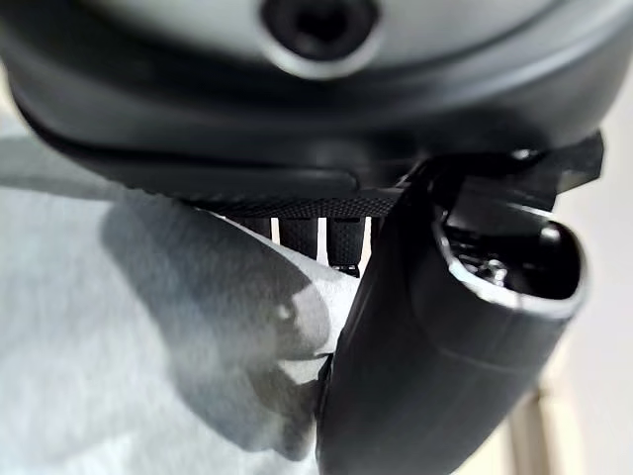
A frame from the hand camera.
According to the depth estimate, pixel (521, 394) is 6.4 cm from the camera.
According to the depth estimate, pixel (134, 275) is 7.3 cm from the camera.
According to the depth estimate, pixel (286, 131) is 5.2 cm from the camera.
